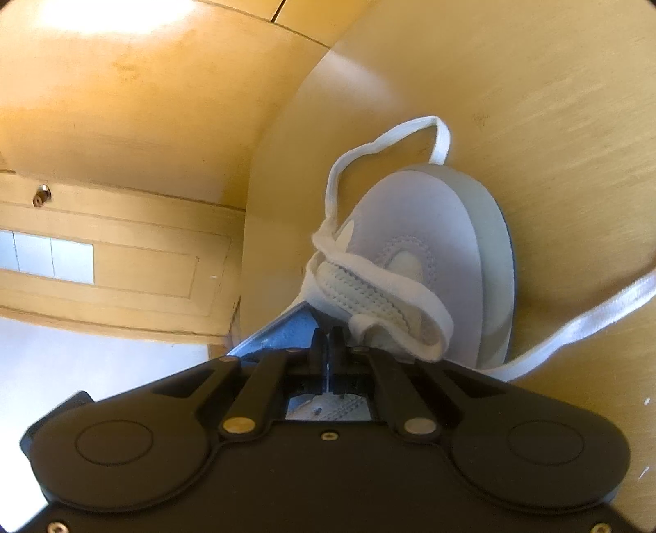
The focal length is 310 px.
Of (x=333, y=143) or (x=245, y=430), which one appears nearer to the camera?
(x=245, y=430)

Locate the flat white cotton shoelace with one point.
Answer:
[381, 287]

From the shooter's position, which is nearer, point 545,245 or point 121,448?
point 121,448

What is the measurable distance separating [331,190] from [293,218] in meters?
0.086

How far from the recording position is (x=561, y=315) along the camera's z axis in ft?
0.358

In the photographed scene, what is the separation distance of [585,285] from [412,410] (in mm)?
104

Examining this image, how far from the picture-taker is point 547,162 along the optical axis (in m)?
0.115

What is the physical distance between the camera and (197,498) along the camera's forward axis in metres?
0.038

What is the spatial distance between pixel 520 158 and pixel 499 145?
0.016 metres

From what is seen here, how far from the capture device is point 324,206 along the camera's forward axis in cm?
28.8

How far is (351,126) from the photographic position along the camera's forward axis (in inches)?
10.28

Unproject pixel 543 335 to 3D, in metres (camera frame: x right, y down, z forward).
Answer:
(0.102, 0.029, 0.116)

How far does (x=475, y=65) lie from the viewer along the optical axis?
0.147 metres

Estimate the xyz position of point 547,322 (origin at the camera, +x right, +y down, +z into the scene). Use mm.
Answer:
(102, 22, 115)

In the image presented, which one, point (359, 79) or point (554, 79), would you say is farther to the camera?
point (359, 79)

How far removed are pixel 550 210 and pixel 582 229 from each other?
20 mm

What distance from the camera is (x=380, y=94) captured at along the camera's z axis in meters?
0.227

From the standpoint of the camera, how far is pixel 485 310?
0.390 ft
